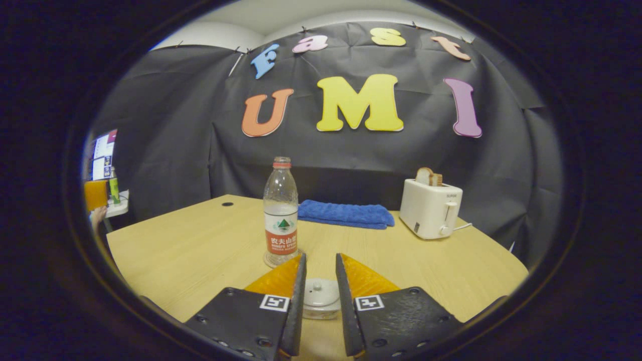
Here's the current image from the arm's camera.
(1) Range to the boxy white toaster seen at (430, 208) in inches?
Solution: 14.6
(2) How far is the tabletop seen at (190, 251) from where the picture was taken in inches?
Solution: 11.0
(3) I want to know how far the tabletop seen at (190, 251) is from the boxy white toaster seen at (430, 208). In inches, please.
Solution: 24.5
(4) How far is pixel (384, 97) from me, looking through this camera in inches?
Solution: 20.8
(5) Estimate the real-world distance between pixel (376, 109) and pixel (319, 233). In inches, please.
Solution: 22.6
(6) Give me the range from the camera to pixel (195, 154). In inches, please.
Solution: 28.9
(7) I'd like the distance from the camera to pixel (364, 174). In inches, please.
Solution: 25.6
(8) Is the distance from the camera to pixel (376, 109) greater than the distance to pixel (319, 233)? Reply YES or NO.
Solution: YES
